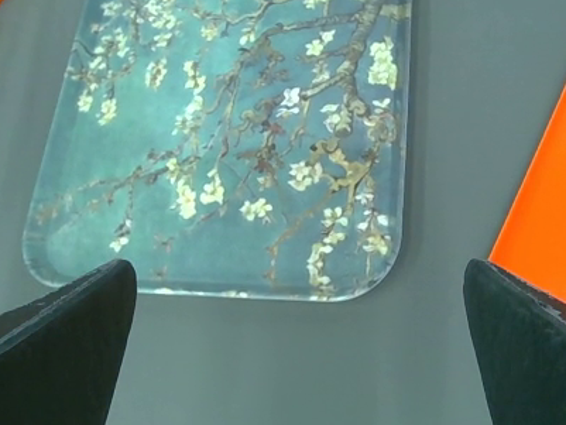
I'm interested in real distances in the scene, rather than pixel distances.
- the spot at (120, 50)–the spot at (517, 16) distance: 344mm
- distance camera to the spot at (517, 16): 397mm
- front-most of the spot at (402, 397), the spot at (79, 373): The spot at (79, 373)
